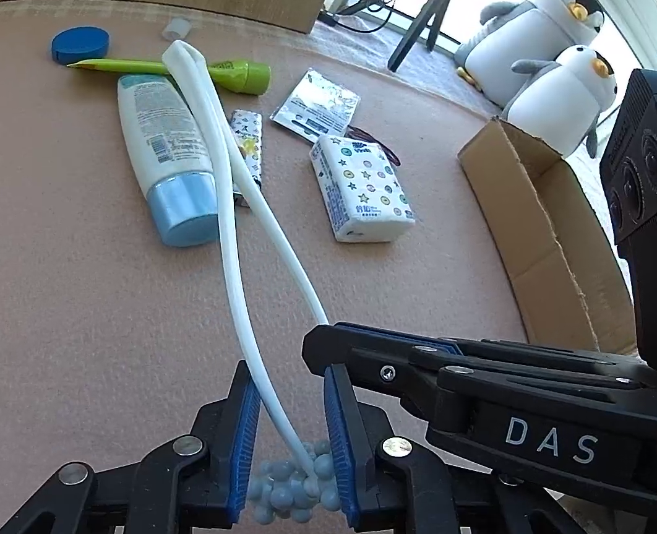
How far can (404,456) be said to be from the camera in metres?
0.073

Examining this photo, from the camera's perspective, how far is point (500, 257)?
0.335 metres

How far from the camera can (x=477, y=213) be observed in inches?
13.78

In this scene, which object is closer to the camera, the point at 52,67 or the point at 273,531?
the point at 273,531

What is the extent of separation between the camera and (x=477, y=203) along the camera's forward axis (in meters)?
0.359

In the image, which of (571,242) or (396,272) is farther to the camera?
(571,242)

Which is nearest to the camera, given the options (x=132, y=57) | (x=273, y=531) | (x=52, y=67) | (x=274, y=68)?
(x=273, y=531)

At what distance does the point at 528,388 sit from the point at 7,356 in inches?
7.75

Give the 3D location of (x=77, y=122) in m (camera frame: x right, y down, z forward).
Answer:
(-0.163, -0.097, 0.198)

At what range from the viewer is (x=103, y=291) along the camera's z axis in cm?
16.4

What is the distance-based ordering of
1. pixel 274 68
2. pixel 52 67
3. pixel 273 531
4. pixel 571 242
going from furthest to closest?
pixel 571 242 → pixel 274 68 → pixel 52 67 → pixel 273 531

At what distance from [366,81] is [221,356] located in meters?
0.332

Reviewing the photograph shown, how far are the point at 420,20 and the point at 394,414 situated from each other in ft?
1.472

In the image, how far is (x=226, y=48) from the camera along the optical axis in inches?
11.96

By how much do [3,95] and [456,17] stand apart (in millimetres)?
676

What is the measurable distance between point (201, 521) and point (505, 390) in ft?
0.225

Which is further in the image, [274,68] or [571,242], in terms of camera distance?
[571,242]

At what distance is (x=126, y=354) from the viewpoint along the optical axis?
15.6 centimetres

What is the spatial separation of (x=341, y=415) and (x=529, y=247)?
274 mm

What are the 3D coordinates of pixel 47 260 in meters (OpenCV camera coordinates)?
(-0.141, -0.004, 0.155)

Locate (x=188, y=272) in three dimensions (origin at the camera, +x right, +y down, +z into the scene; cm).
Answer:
(-7.3, 0.3, 19.0)

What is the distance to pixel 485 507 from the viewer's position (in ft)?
0.208

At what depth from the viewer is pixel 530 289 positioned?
11.76 inches
